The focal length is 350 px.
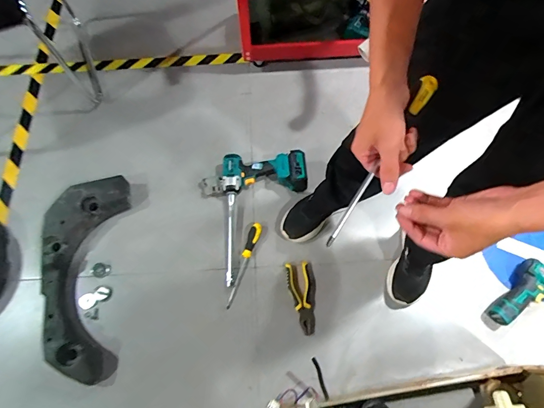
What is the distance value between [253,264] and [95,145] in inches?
25.31

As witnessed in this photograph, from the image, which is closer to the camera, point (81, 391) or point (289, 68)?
point (81, 391)

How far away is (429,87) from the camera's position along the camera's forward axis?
42.9 cm

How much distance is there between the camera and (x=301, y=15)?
120.0cm

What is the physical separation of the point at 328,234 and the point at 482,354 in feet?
1.648

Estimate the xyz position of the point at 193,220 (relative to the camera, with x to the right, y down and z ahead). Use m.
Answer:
(-0.237, 0.049, 1.059)

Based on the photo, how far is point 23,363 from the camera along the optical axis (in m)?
1.003

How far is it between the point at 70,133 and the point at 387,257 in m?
1.096

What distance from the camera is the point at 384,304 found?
0.944 m

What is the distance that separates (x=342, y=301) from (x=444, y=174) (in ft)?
1.417

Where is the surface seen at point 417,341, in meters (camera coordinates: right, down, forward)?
(0.378, 0.357, 0.908)

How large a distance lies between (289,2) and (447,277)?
1006 mm

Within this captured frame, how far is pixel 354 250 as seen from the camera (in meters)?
0.993

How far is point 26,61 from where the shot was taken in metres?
1.282

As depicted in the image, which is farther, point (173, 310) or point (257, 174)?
point (257, 174)

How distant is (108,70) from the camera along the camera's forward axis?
128.6cm

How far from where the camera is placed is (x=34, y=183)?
3.536 feet

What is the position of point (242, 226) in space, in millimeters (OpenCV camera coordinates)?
(-88, 67, 1052)

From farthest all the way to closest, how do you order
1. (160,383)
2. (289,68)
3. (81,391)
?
(289,68) → (81,391) → (160,383)

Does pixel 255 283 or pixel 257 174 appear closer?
pixel 255 283

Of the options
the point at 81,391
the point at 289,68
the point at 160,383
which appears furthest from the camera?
the point at 289,68

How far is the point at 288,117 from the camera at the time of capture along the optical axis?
1.210 metres

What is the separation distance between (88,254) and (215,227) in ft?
1.209
